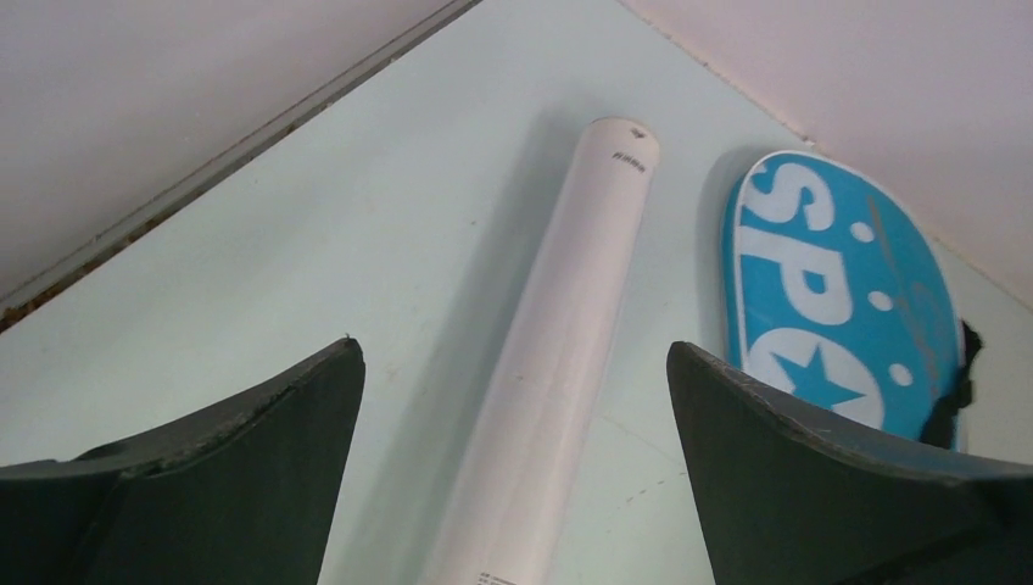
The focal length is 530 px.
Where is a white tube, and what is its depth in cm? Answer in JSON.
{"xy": [518, 472], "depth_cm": 26.7}
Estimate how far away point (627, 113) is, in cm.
49.1
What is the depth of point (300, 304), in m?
0.33
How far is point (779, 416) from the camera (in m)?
0.09
